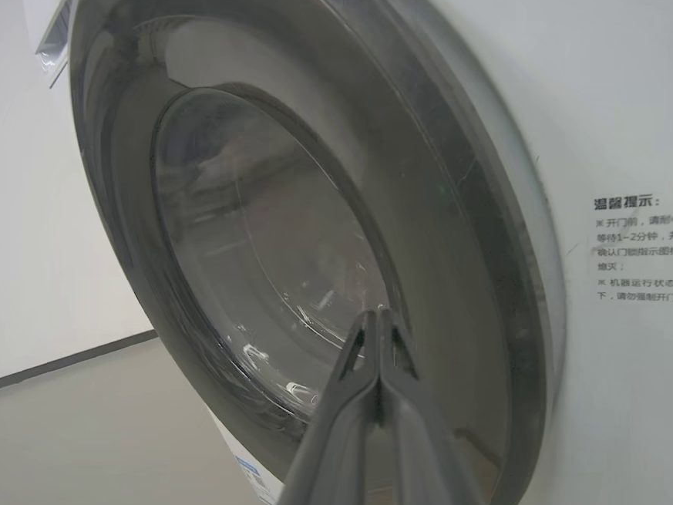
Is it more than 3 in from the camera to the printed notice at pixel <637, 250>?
yep
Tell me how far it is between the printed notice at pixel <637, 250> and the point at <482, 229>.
2.6 in
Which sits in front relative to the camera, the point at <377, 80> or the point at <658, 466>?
the point at <377, 80>
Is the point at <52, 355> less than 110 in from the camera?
yep
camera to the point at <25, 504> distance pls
32.1 in
